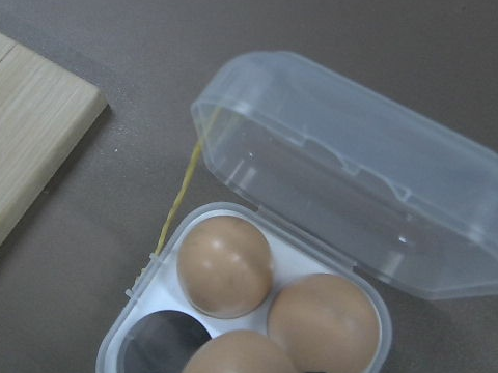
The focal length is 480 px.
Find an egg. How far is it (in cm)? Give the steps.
Pixel: (224, 257)
Edges: (225, 216), (225, 317)
Size in pixels = 317 - 216 = 101 px
True size: about 4.2 cm
Distance from the camera = focal length * true size / size in pixels = 480 * 4.2 / 101 = 20.0 cm
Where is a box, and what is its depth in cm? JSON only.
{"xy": [268, 127], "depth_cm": 12.6}
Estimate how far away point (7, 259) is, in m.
0.256
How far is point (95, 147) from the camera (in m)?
0.278
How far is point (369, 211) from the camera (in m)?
0.204
